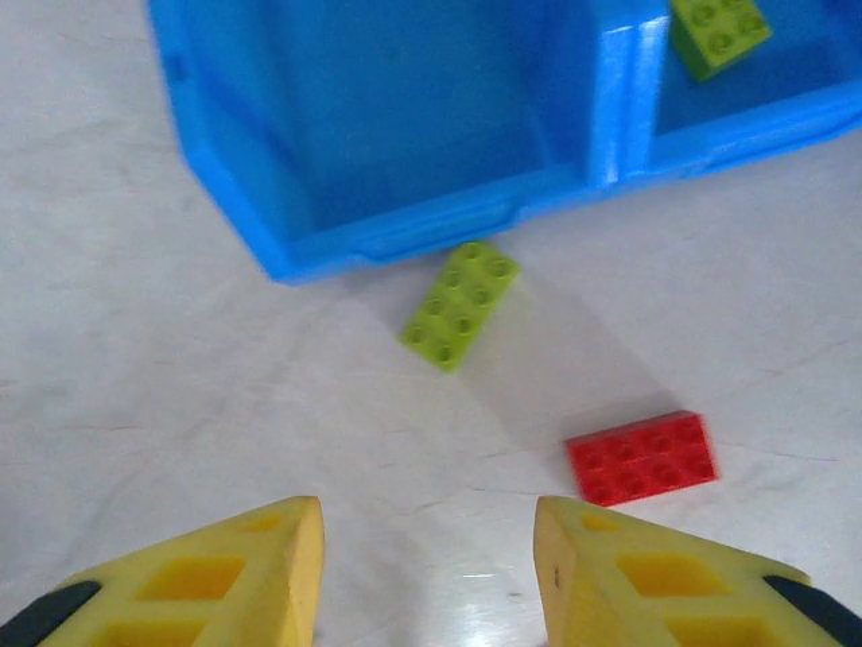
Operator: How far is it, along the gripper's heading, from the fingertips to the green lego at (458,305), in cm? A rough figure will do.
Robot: 17
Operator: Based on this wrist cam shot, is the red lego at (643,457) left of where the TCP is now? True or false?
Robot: False.
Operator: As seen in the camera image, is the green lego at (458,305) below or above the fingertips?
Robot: Above.
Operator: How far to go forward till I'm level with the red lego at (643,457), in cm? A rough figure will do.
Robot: 13
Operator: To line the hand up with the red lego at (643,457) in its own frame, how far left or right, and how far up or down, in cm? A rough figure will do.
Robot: right 10, down 9
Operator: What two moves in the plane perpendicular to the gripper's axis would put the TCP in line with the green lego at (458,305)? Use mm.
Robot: right 17, down 31
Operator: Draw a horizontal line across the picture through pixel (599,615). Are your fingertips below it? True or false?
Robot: False.
